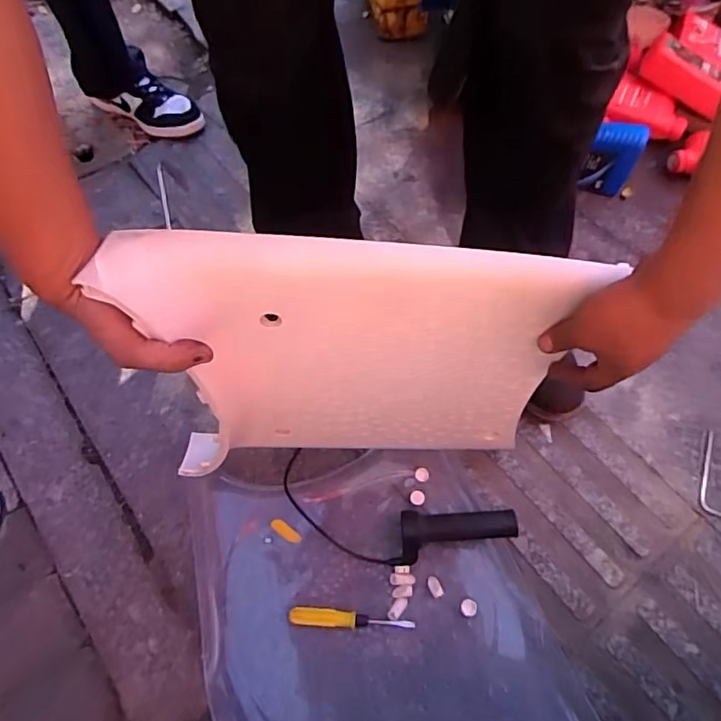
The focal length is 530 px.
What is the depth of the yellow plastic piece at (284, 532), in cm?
69.7
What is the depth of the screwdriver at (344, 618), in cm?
64.5
